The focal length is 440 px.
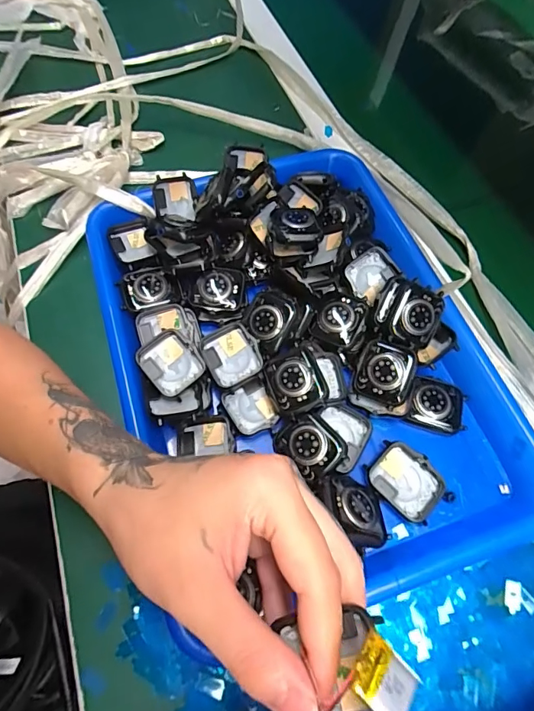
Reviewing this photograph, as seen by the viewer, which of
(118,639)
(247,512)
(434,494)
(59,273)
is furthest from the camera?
(59,273)

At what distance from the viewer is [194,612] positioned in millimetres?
173

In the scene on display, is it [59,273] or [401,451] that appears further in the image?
[59,273]

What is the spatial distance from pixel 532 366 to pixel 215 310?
0.238 meters

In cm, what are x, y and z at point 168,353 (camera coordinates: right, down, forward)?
(-7.0, -0.4, 31.2)

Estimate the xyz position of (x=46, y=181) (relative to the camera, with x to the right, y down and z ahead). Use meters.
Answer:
(-0.199, -0.159, 0.376)

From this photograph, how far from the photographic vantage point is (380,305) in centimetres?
32.5

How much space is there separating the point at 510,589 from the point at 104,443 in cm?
25.7

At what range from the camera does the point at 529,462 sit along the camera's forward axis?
0.299m

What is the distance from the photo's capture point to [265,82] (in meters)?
0.488

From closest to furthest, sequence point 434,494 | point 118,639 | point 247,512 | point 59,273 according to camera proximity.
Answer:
point 247,512 < point 118,639 < point 434,494 < point 59,273

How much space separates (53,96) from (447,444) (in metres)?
0.489

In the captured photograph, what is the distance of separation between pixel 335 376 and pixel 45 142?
0.359 meters

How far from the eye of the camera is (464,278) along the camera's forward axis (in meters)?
0.314

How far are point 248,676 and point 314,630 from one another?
0.089 feet

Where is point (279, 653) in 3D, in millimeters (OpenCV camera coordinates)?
(4, 104, 169)

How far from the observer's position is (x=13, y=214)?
0.371 metres

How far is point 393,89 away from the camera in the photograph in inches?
38.78

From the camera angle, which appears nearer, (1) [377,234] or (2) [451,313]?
(2) [451,313]

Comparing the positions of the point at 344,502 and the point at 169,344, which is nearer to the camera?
the point at 344,502

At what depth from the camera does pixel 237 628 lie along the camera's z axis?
0.560ft

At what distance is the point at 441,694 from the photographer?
0.885 ft

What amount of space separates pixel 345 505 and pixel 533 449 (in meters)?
0.127
